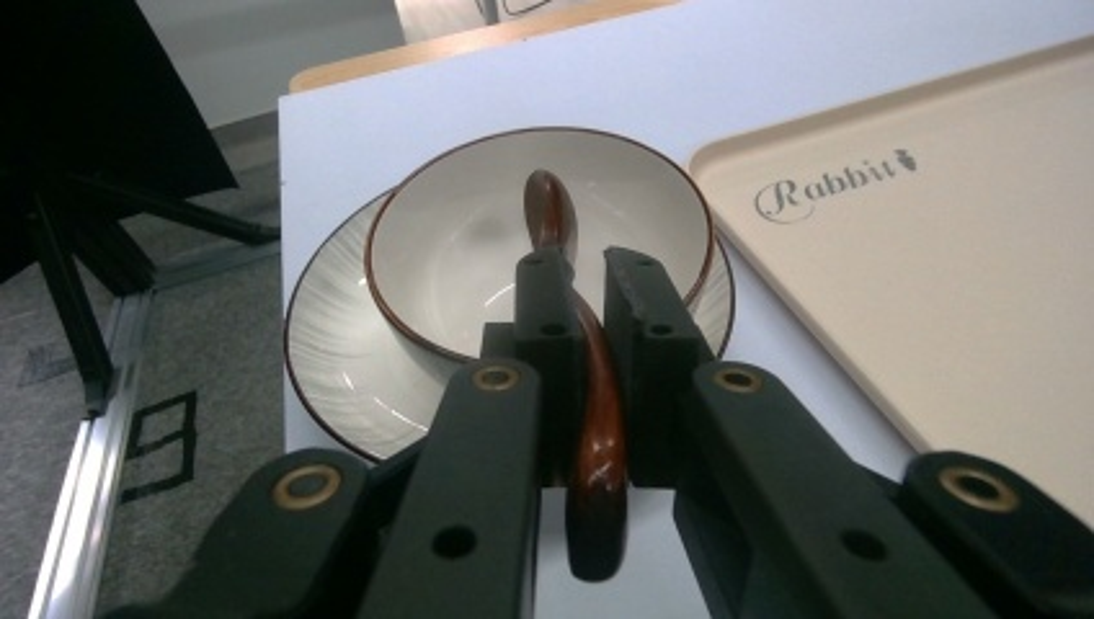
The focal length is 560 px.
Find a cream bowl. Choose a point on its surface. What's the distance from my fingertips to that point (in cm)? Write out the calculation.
Where the fingertips would meet: pixel (572, 285), depth ≈ 10.8 cm
Cream bowl: pixel (445, 246), depth ≈ 22.6 cm
Forward = object depth - fingertip depth = 22.6 - 10.8 = 11.8 cm
Right of the fingertips ≈ -4.6 cm
Down from the fingertips ≈ -2.1 cm
Total distance = sqrt(forward^2 + right^2 + down^2) = sqrt(11.8^2 + (-4.6)^2 + (-2.1)^2) = 12.8 cm
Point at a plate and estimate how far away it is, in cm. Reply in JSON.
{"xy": [370, 380], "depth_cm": 22.3}
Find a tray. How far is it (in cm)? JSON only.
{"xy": [901, 205], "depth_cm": 28.4}
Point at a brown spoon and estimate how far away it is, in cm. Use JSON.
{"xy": [597, 470], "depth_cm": 8.1}
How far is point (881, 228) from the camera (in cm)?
27.4
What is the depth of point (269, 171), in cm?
159.6
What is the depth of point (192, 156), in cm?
120.2
